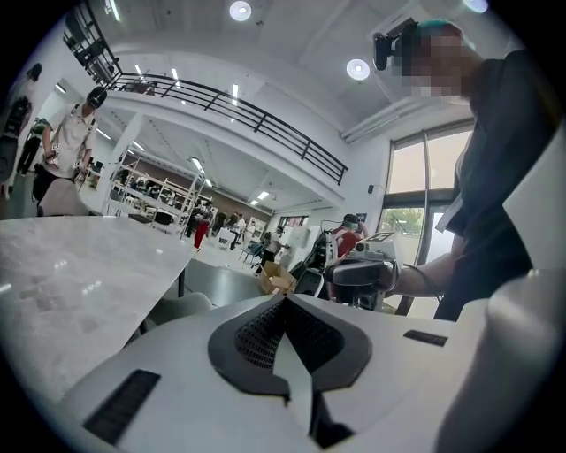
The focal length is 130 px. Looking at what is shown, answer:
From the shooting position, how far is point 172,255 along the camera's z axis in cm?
59.4

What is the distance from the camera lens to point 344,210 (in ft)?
10.329

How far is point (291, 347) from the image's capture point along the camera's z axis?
1148mm

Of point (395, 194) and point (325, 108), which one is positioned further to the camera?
point (325, 108)

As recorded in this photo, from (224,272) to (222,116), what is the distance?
11.233 feet

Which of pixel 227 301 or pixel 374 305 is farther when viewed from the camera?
pixel 227 301

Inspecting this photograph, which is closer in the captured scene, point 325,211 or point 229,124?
point 229,124

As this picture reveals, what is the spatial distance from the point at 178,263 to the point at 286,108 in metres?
4.125

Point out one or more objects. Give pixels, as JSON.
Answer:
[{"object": "table", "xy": [72, 275]}]

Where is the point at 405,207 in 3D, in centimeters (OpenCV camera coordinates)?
(237.5, -40.0, 203.5)

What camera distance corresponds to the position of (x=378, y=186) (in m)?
2.431

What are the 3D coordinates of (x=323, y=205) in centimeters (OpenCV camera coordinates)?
(123.4, -68.1, 392.9)

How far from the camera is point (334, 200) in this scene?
3225mm

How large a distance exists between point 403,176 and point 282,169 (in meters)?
2.716

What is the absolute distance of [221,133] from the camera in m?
2.173

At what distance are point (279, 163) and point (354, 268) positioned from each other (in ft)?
9.339

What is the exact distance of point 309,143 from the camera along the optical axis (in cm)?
307.3

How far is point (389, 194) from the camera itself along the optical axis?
2.354 metres
